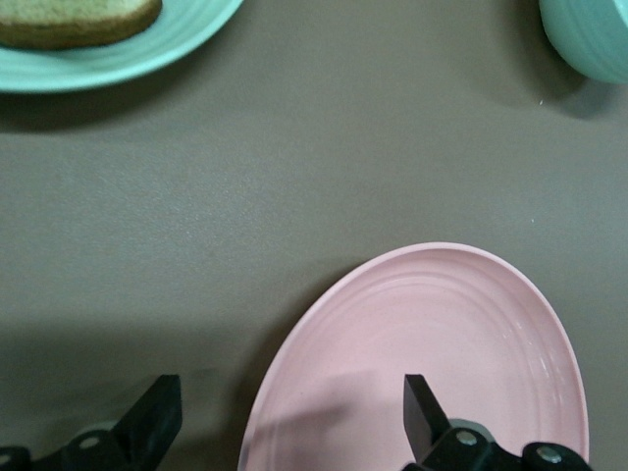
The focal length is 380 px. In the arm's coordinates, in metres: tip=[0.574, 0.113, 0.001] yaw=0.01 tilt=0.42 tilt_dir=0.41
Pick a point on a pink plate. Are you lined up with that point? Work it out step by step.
Pink plate: pixel (445, 313)
Spot straight below the gripper: (293, 383)
Gap right in the picture ≈ 0.089 m
Gap up in the picture ≈ 0.023 m
Picture right, in the arm's axes = (cos(yaw), sin(yaw)) = (cos(0.01), sin(0.01)) = (1.000, 0.010)
Picture up, in the arm's axes = (-sin(yaw), cos(yaw)) = (-0.010, 1.000)
Move = gap right × picture right + gap up × picture up = 0.089 × (1.000, 0.010) + 0.023 × (-0.010, 1.000) = (0.089, 0.024) m
New position = tip + move = (0.574, 0.113) + (0.089, 0.024) = (0.663, 0.137) m
Length of the move = √(0.089² + 0.024²) = 0.092 m
Lined up (within 0.02 m)? 0.092 ≥ 0.02, so no
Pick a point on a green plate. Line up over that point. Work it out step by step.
Green plate: pixel (186, 24)
Spot straight below the gripper: (293, 383)
Gap right in the picture ≈ -0.043 m
Gap up in the picture ≈ 0.153 m
Picture right, in the arm's axes = (cos(yaw), sin(yaw)) = (cos(0.01), sin(0.01)) = (1.000, 0.010)
Picture up, in the arm's axes = (-sin(yaw), cos(yaw)) = (-0.010, 1.000)
Move = gap right × picture right + gap up × picture up = -0.043 × (1.000, 0.010) + 0.153 × (-0.010, 1.000) = (-0.045, 0.153) m
New position = tip + move = (0.574, 0.113) + (-0.045, 0.153) = (0.529, 0.266) m
Length of the move = √((-0.045)² + 0.153²) = 0.159 m
Lined up to begin with (within 0.02 m)? 0.159 ≥ 0.02, so no
